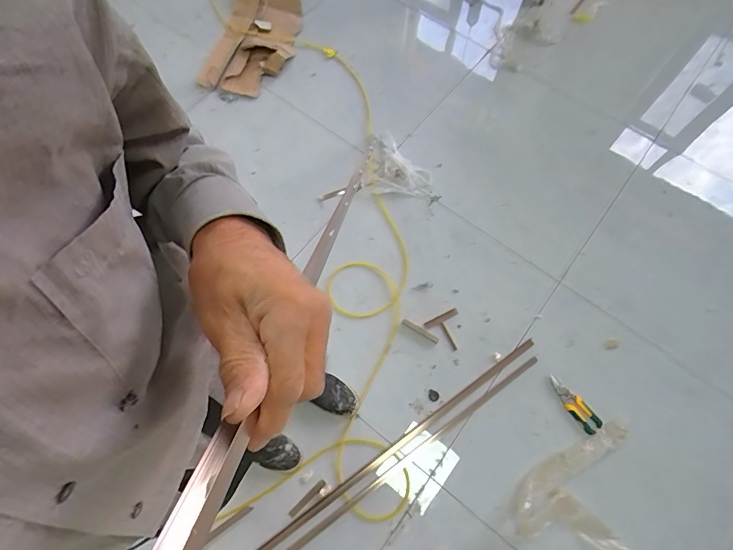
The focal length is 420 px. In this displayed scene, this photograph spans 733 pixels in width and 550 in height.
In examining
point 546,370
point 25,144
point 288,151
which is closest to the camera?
point 25,144

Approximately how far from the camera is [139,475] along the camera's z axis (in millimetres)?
285

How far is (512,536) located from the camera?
1.183 metres

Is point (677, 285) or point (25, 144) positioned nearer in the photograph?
point (25, 144)

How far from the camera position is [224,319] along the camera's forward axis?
23.6cm

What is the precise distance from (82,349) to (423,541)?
4.070ft

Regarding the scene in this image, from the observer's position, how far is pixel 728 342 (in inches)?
55.47

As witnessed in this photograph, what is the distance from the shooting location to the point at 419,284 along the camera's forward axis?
1.454 m

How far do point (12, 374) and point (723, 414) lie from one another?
169.8 centimetres

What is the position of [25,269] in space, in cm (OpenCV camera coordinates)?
(-14.5, -0.3, 17.8)

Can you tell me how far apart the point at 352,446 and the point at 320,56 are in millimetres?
1597

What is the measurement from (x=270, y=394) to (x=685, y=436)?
149.2 cm

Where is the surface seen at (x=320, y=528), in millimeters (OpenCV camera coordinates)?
(-131, 716, 1189)

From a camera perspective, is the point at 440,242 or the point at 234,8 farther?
the point at 234,8

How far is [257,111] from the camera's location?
1787 millimetres

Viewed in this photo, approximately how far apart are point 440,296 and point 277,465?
2.395ft

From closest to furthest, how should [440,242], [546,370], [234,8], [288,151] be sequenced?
1. [546,370]
2. [440,242]
3. [288,151]
4. [234,8]

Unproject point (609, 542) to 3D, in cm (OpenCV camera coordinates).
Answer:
(67.4, 74.3, 116.5)

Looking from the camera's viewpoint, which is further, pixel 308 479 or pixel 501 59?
pixel 501 59

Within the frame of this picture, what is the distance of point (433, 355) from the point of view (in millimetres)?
1367

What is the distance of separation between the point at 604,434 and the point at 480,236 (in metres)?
0.735

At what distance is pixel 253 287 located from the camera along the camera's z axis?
238 millimetres

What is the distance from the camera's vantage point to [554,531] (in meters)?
1.176
